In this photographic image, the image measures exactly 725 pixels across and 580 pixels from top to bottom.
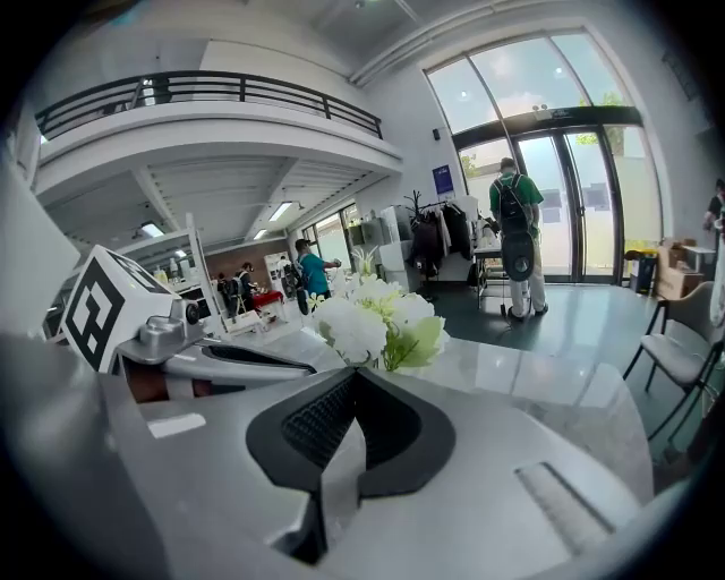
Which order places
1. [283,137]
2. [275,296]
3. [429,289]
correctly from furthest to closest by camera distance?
[275,296] > [429,289] > [283,137]

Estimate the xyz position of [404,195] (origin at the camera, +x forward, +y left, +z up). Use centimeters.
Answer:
(305.7, -85.2, 177.1)

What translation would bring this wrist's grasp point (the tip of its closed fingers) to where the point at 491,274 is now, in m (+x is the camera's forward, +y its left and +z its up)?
(1.770, -1.661, 0.200)

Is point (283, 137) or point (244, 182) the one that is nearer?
point (283, 137)

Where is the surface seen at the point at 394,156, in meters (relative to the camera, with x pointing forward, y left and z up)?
(2.736, -0.628, 2.426)

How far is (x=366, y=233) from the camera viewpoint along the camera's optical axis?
329.3cm

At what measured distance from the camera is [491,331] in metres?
1.502

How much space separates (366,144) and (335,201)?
2.154 metres

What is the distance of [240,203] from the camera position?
292.7 cm

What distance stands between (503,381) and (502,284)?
9.554ft

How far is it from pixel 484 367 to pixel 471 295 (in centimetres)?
249.9

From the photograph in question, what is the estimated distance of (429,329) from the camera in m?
0.125

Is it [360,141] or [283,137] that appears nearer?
[283,137]

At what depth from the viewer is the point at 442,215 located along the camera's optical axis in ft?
7.908

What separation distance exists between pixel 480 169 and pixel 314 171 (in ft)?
9.638

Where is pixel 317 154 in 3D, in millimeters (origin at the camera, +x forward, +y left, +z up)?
(1886, 569, 1726)

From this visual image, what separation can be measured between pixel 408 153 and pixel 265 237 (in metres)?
4.798

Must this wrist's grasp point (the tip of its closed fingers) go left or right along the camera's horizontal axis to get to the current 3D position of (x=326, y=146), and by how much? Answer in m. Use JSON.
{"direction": "left", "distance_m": 0.440}

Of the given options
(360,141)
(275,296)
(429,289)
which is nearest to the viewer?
(360,141)

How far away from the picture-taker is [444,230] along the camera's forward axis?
94.04 inches

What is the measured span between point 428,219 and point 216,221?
4.631 meters

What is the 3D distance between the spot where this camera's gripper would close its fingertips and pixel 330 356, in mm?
488

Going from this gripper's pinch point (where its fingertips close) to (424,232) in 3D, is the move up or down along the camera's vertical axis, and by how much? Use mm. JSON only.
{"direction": "up", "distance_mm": 804}

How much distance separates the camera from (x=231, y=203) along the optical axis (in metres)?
2.777

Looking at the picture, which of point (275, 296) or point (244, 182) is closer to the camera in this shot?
point (244, 182)

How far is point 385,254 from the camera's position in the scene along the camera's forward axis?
313.0cm

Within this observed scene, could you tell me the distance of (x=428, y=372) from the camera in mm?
386
